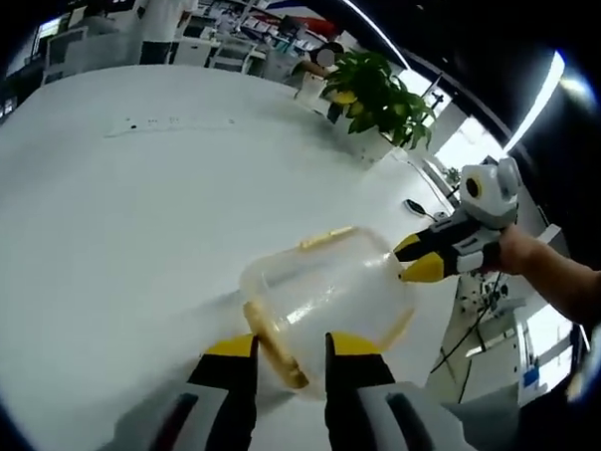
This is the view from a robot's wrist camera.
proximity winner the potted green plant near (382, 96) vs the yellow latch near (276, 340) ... yellow latch
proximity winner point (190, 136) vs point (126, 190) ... point (126, 190)
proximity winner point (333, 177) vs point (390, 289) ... point (390, 289)
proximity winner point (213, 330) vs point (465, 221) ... point (213, 330)
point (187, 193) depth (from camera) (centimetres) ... 22.9
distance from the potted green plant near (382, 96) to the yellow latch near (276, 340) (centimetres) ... 59.5
